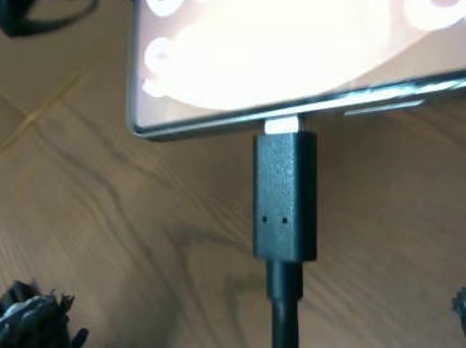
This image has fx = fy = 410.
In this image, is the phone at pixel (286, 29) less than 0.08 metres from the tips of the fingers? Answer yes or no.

Yes

